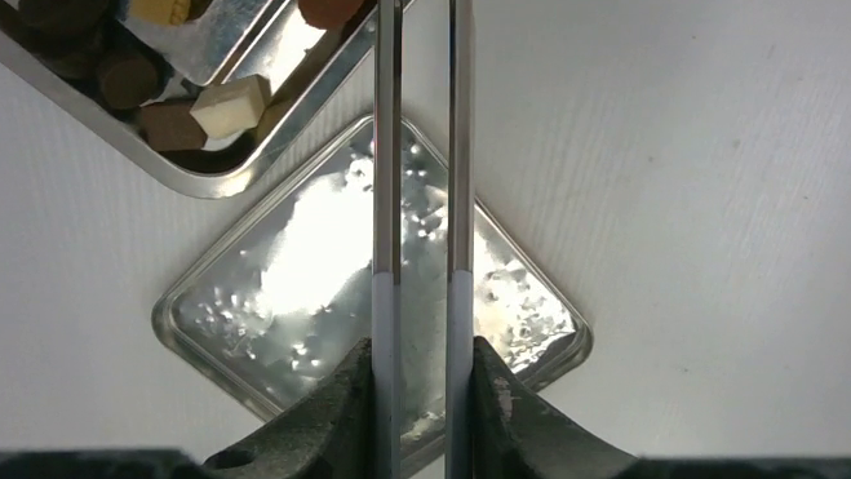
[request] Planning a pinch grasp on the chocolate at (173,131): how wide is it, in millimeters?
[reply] 26
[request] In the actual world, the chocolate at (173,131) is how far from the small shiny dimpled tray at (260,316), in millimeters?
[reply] 110
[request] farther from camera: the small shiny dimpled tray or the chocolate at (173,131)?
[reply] small shiny dimpled tray
